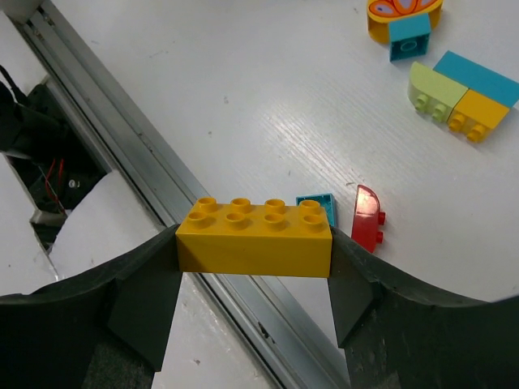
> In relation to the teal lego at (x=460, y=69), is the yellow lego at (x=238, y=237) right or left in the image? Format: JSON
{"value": "left"}
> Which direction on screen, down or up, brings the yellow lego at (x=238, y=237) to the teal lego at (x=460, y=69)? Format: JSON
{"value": "up"}
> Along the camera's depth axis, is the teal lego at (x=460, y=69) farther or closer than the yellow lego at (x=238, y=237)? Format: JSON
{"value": "farther"}
